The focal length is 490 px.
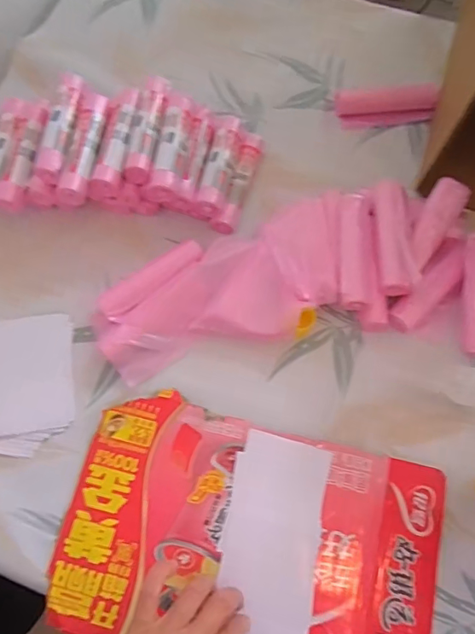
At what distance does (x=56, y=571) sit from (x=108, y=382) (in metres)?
0.165

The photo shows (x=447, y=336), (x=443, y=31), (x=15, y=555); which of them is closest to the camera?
(x=15, y=555)

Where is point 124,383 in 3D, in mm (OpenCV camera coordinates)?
(-108, 64, 468)

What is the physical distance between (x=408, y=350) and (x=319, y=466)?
14.2cm

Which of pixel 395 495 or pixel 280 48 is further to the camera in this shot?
pixel 280 48

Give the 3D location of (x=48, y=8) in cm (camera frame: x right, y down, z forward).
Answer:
(-25.4, -41.3, 65.2)

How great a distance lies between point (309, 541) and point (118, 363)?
236mm

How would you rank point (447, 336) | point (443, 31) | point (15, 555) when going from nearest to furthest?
1. point (15, 555)
2. point (447, 336)
3. point (443, 31)

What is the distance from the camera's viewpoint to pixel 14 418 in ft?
1.494

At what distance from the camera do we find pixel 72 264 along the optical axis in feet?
1.652

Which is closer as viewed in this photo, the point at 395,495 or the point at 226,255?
the point at 395,495

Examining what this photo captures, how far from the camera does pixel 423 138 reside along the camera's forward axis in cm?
57.3

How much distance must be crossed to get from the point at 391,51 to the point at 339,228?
284mm

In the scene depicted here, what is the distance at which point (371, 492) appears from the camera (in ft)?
1.427

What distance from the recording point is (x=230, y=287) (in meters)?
0.488

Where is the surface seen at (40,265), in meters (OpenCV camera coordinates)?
(-0.201, -0.052, 0.496)

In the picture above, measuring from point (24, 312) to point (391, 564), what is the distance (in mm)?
412

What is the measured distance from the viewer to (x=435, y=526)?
0.425 metres

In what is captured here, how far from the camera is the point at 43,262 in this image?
19.60 inches

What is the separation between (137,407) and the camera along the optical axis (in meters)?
0.458

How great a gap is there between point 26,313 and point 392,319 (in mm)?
362

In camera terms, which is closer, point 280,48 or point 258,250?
point 258,250

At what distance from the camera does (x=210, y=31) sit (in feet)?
2.048
